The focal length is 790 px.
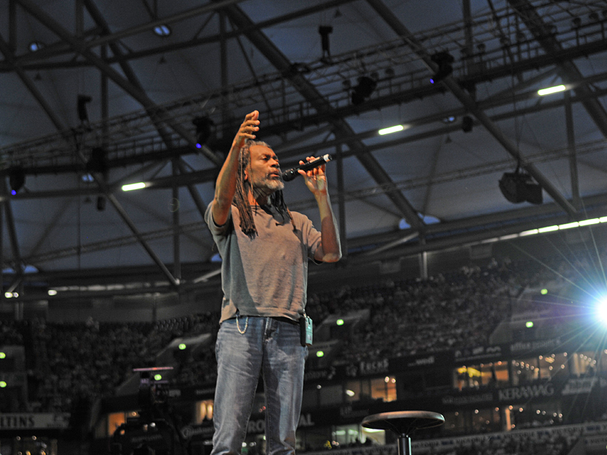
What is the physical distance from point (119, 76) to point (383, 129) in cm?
615

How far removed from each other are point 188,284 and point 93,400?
5290mm

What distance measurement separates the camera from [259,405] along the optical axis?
23484mm

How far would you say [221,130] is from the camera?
19281 mm

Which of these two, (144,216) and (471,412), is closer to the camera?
(471,412)

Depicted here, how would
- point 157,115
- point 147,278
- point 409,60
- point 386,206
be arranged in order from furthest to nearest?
1. point 147,278
2. point 386,206
3. point 157,115
4. point 409,60

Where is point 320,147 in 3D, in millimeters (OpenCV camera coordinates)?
(425, -2056, 20094)

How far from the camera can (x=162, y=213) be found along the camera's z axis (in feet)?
86.4

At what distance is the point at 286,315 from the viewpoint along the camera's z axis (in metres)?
2.98

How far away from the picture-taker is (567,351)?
20006mm

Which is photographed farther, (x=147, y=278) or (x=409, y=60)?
(x=147, y=278)

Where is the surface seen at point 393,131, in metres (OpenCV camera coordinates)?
(2.10, -2.25, 18.42)

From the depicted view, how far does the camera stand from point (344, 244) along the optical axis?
23.0 metres

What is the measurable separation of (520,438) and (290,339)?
1645cm

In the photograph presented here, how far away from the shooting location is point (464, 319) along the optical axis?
2413 cm

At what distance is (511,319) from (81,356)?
15837mm

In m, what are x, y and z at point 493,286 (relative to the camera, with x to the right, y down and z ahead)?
(6.02, 1.87, 24.96)

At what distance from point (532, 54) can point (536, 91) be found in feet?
7.90

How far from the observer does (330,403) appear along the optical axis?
23.9 metres

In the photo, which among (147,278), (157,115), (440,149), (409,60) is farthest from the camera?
(147,278)

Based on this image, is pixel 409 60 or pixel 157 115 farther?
pixel 157 115

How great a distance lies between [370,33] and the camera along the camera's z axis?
59.1ft
